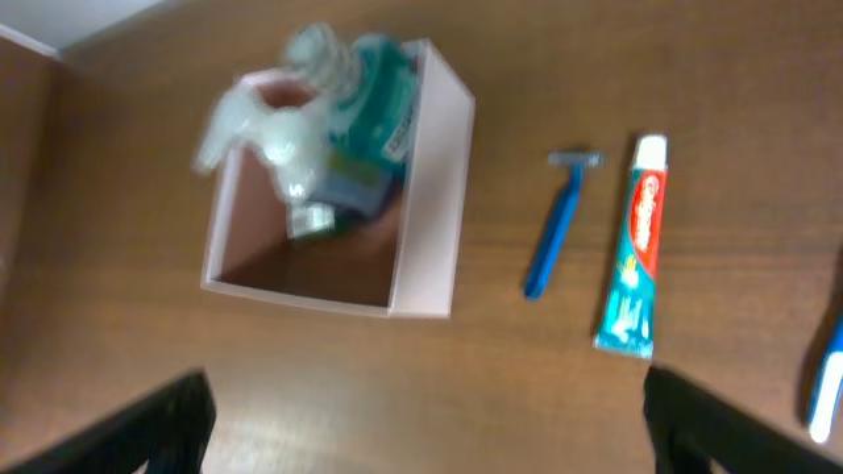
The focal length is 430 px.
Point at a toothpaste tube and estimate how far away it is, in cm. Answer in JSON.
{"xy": [625, 335], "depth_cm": 28.2}
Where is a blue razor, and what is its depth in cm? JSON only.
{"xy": [581, 159], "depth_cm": 32.3}
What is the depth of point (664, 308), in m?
0.28
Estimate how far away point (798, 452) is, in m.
0.06
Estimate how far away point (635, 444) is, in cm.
27.8
